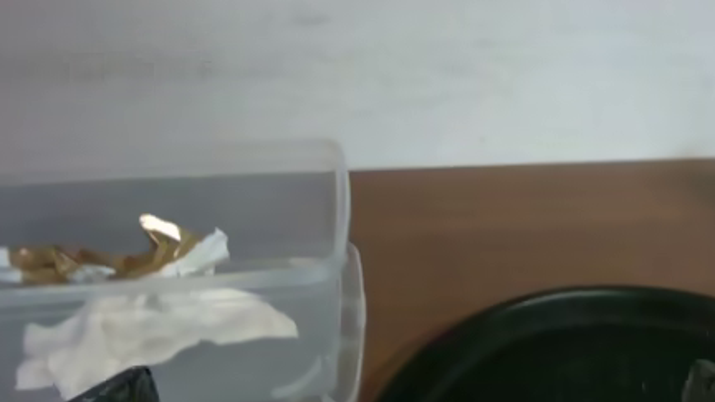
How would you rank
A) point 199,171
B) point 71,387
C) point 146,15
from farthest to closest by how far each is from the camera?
point 146,15, point 199,171, point 71,387

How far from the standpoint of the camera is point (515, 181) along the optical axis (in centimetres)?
59.9

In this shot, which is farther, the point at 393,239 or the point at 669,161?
the point at 669,161

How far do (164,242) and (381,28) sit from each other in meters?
0.317

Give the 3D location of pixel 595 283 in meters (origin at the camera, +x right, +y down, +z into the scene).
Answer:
(0.196, 0.068, 0.422)

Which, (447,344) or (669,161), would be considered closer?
(447,344)

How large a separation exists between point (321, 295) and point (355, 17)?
0.370m

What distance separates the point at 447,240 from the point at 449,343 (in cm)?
15.6

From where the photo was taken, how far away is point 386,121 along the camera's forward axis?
617 millimetres

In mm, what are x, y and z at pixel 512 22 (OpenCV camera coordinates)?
(167, -193, 562)

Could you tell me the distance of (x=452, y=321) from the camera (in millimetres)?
392

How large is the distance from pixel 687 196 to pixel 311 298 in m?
0.469

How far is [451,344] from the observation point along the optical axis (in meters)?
0.349

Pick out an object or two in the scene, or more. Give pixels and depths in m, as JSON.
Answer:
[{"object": "round tray", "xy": [621, 399], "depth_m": 0.312}]

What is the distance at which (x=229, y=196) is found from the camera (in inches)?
18.18

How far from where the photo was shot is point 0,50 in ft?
1.930

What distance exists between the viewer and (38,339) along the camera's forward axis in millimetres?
290

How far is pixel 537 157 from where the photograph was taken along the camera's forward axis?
2.084 feet
